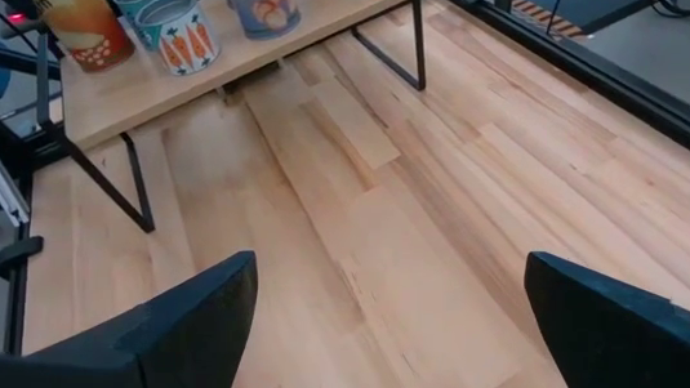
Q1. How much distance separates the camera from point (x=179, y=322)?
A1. 69 millimeters

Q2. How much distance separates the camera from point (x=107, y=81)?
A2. 468 millimeters

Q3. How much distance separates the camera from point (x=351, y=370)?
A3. 366 millimeters

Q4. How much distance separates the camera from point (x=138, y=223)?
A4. 502 millimeters

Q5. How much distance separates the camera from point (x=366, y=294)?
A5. 409 millimeters

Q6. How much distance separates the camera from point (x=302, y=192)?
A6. 509 millimeters

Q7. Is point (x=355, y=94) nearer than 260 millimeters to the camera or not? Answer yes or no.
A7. no

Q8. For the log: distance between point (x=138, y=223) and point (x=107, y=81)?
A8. 164 millimeters

